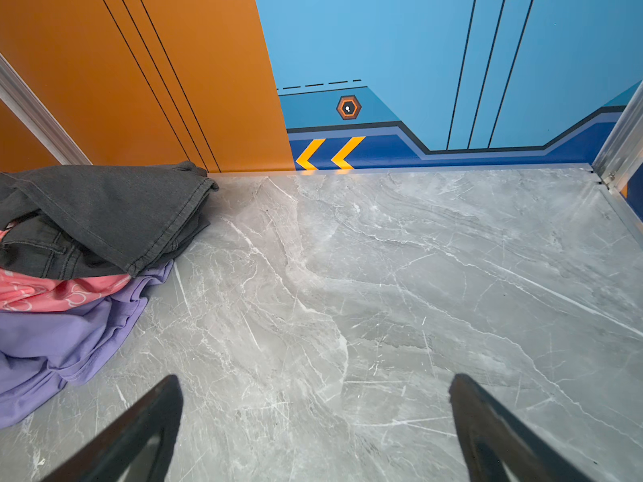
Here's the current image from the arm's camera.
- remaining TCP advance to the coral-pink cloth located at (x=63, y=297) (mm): 216
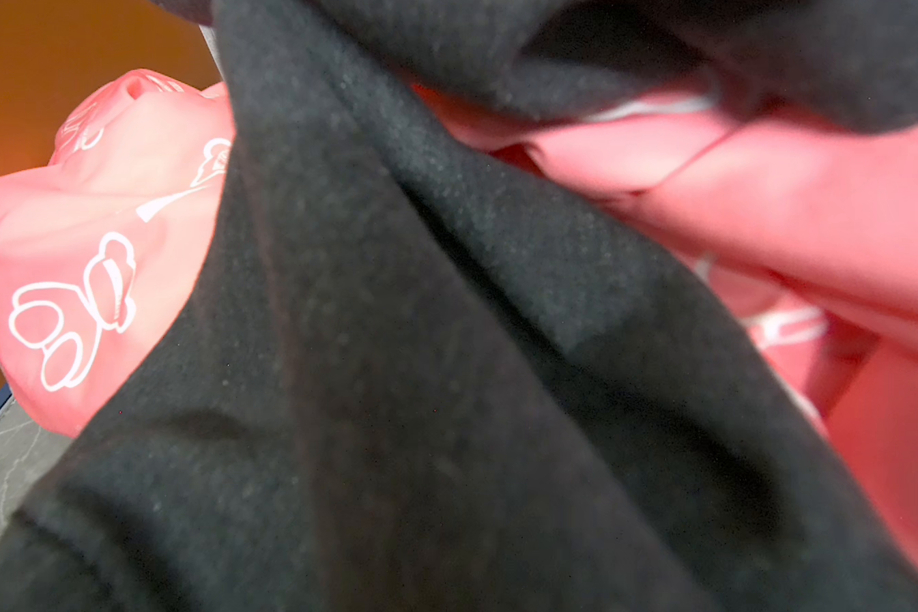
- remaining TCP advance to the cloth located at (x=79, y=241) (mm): 88
